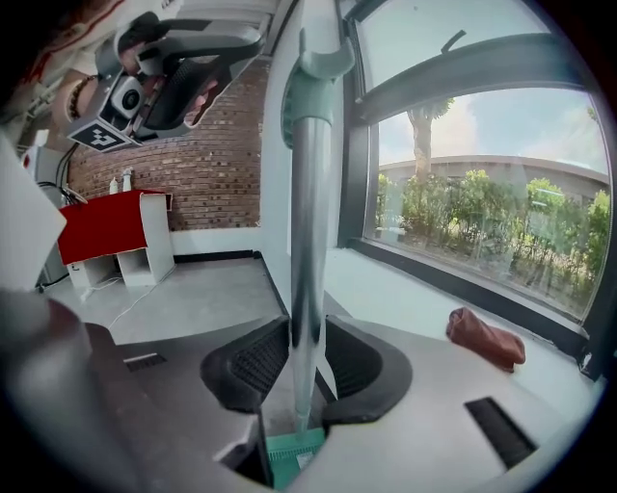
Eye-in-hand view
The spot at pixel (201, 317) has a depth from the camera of 24.3 inches.
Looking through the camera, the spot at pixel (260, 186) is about 56.7 inches away.
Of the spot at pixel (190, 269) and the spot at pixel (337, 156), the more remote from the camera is the spot at pixel (190, 269).
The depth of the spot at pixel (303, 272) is 3.4 inches.
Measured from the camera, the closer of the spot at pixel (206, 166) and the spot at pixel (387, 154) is the spot at pixel (387, 154).
